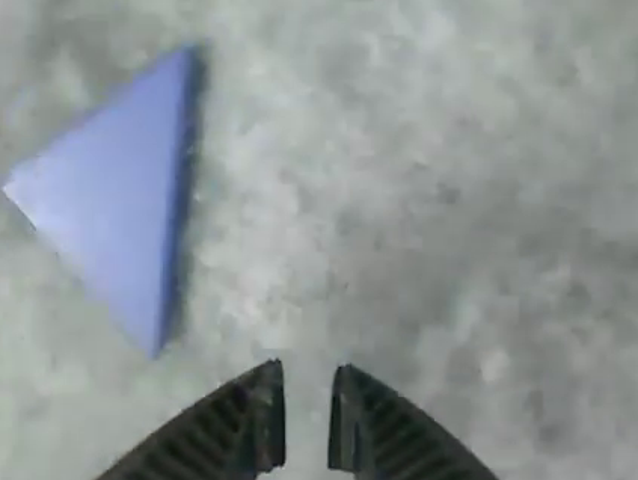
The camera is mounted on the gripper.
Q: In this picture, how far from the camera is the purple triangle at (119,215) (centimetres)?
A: 13.7 cm.
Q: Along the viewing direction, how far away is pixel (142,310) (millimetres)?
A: 142 mm.
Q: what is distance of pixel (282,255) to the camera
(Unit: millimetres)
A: 150 mm.
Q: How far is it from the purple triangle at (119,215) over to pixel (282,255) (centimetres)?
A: 3.5 cm.
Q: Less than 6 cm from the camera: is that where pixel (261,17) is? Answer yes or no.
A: No.
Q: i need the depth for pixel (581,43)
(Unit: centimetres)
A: 14.7 cm.
